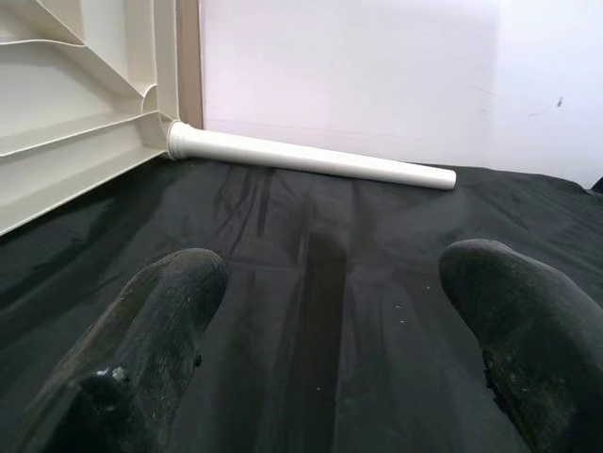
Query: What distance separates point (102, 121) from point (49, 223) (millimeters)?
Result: 112
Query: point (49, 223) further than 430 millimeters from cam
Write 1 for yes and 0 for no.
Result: 0
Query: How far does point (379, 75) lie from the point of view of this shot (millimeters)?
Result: 531
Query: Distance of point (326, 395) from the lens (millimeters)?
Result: 172
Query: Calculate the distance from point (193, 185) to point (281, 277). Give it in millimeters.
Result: 191
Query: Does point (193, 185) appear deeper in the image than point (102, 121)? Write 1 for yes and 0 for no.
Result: 1
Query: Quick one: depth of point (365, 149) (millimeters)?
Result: 565
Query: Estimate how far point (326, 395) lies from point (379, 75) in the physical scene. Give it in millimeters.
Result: 468
